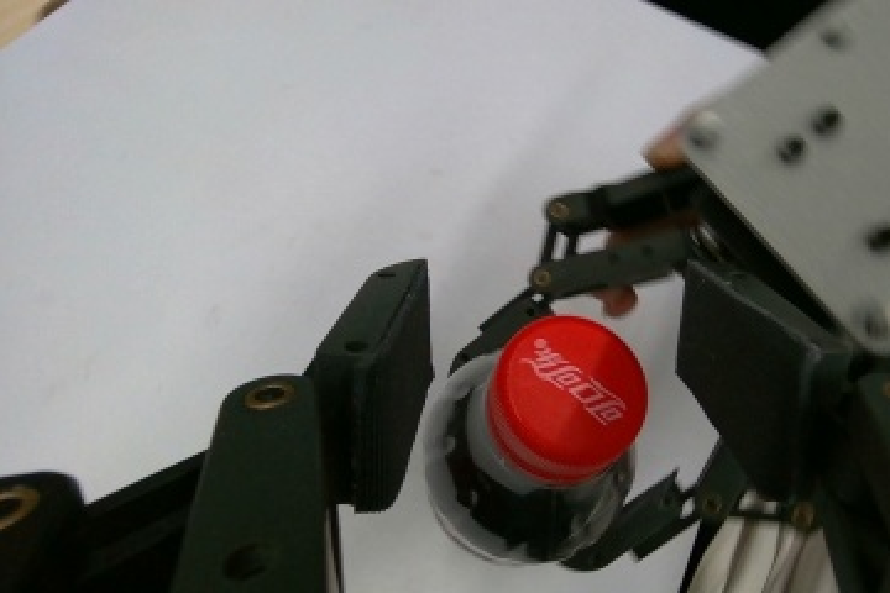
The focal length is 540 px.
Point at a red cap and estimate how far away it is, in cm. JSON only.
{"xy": [567, 391], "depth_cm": 10.0}
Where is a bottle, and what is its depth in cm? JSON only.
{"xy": [537, 413], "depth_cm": 9.7}
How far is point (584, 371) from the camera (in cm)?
10.2
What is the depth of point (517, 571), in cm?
26.0
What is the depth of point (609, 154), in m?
0.373
